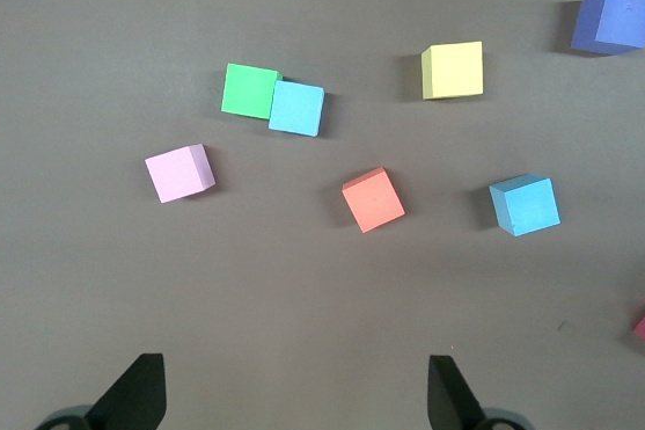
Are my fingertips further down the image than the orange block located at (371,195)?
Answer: Yes.
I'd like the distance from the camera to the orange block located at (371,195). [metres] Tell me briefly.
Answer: The camera is 0.572 meters from the orange block located at (371,195).
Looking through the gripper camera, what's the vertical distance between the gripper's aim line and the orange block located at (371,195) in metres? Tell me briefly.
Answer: Jog 0.046 meters up.
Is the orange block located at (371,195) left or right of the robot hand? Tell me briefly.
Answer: That's right.
